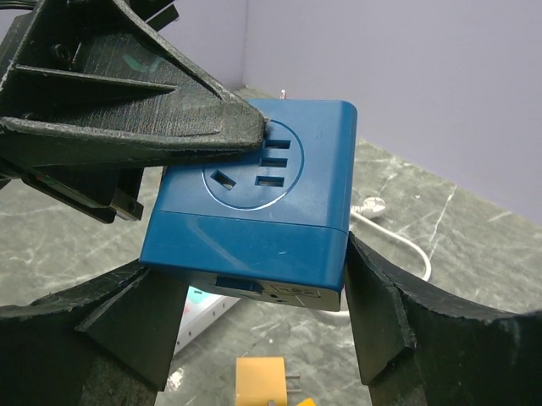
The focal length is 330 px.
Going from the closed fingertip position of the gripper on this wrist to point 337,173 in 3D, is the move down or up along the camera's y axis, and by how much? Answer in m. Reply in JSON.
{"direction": "up", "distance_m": 0.026}

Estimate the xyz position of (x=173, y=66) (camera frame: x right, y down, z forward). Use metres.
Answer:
(-0.035, -0.046, 0.113)

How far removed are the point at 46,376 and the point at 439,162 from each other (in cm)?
64.4

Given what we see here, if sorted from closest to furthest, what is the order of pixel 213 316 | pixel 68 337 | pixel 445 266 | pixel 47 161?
1. pixel 68 337
2. pixel 47 161
3. pixel 213 316
4. pixel 445 266

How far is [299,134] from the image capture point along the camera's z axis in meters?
0.10

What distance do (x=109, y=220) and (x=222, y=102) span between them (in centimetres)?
10.1

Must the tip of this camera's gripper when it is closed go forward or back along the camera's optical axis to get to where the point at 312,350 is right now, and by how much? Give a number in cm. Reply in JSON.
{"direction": "forward", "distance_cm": 17.8}

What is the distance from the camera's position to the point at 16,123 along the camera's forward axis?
94 mm

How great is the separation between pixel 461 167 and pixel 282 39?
18.22 inches

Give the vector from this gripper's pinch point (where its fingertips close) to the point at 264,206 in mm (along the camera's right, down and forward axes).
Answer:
(2, -17, -55)

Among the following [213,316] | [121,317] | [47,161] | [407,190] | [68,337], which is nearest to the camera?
[68,337]

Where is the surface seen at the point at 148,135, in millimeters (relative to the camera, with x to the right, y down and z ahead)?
(-39, -20, 99)

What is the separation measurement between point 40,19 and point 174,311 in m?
0.11

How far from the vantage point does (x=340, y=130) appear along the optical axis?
0.328ft

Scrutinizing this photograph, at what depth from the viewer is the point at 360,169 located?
59.6 centimetres

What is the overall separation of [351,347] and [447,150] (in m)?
0.41

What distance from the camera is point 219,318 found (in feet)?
1.13

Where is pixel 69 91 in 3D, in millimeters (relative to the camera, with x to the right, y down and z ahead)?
(-69, -36, 110)

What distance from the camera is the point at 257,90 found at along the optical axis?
2.769 feet

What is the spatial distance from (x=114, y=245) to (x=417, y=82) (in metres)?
0.54

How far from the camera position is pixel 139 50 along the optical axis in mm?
118

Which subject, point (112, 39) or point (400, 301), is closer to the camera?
point (400, 301)

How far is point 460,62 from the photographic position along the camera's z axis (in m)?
0.52

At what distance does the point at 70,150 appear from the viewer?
102 mm

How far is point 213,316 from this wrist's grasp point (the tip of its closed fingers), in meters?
0.21

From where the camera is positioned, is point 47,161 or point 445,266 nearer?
point 47,161

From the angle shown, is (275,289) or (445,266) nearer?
(275,289)
